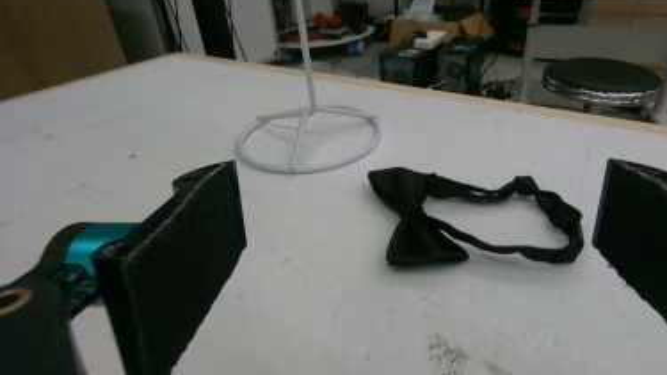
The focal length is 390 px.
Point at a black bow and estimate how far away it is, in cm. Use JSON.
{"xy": [420, 246], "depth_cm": 22.3}
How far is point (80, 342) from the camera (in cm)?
19.1
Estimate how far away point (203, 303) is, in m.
0.07
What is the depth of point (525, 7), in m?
2.46
